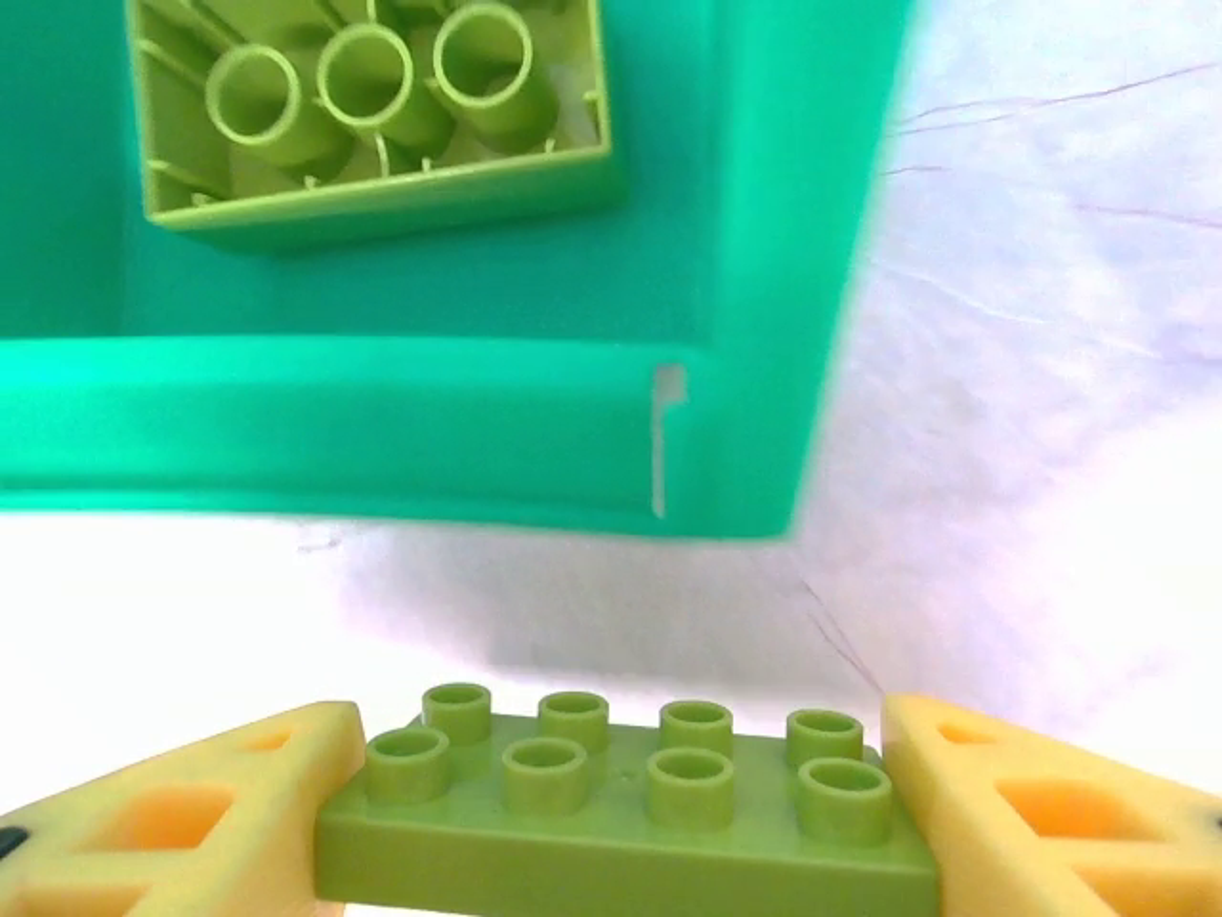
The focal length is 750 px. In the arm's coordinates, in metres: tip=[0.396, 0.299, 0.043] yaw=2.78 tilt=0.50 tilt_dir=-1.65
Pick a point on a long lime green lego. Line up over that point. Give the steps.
Long lime green lego: pixel (623, 812)
Going straight down, the gripper lands at: (614, 744)
Error right in the picture ≈ 0.004 m
Error up in the picture ≈ 0.003 m
Picture right, in the arm's axes = (cos(yaw), sin(yaw)) = (cos(2.78), sin(2.78)) = (-0.935, 0.354)
Picture up, in the arm's axes = (-sin(yaw), cos(yaw)) = (-0.354, -0.935)
Move = error right · picture right + error up · picture up = 0.004 · (-0.935, 0.354) + 0.003 · (-0.354, -0.935) = (-0.005, -0.001) m
Goal = tip + move = (0.396, 0.299) + (-0.005, -0.001) = (0.391, 0.298) m
Distance to move = √((-0.005)² + (-0.001)²) = 0.005 m
Lined up before the move (within 0.02 m)? 0.005 < 0.02, so yes
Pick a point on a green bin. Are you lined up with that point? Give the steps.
Green bin: pixel (382, 423)
Going straight down, the gripper lands at: (614, 744)
Error right in the picture ≈ -0.022 m
Error up in the picture ≈ 0.040 m
Picture right, in the arm's axes = (cos(yaw), sin(yaw)) = (cos(2.78), sin(2.78)) = (-0.935, 0.354)
Picture up, in the arm's axes = (-sin(yaw), cos(yaw)) = (-0.354, -0.935)
Move = error right · picture right + error up · picture up = -0.022 · (-0.935, 0.354) + 0.040 · (-0.354, -0.935) = (0.006, -0.045) m
Goal = tip + move = (0.396, 0.299) + (0.006, -0.045) = (0.402, 0.254) m
Distance to move = √(0.006² + (-0.045)²) = 0.045 m
Lined up (within 0.02 m)? 0.045 ≥ 0.02, so no
